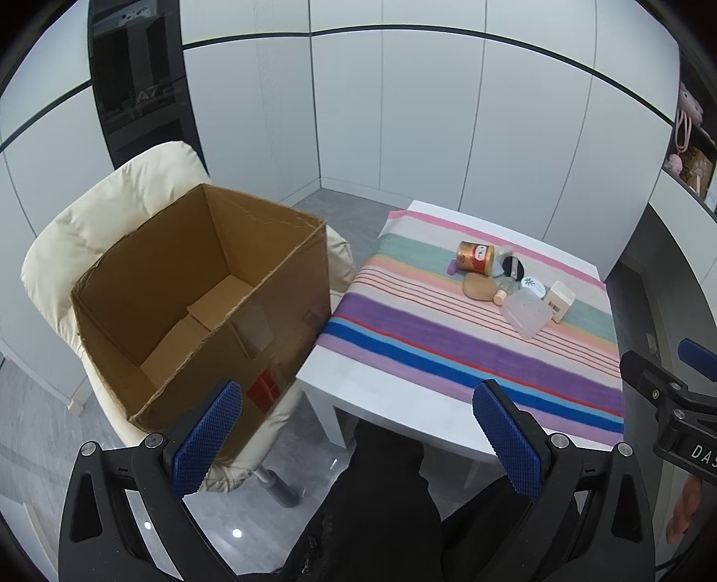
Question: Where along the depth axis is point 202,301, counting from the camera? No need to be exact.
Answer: That's 19 in.

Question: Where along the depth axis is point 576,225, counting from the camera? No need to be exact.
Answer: That's 37 in.

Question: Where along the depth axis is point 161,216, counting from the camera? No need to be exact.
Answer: That's 13 in.

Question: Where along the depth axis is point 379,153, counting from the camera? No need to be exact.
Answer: That's 51 in.

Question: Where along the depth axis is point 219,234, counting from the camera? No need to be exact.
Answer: That's 18 in.

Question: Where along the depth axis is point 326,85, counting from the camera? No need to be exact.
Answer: That's 45 in.

